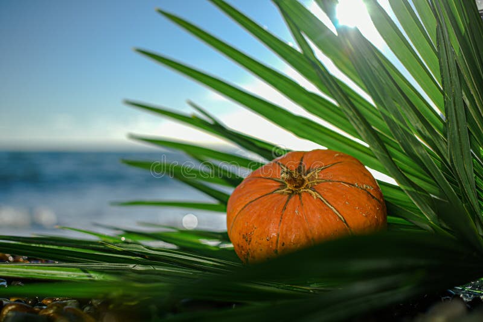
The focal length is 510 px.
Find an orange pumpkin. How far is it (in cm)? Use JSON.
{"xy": [302, 204], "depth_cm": 40.5}
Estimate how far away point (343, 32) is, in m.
0.312
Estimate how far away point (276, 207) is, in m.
0.409
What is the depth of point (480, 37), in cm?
36.6
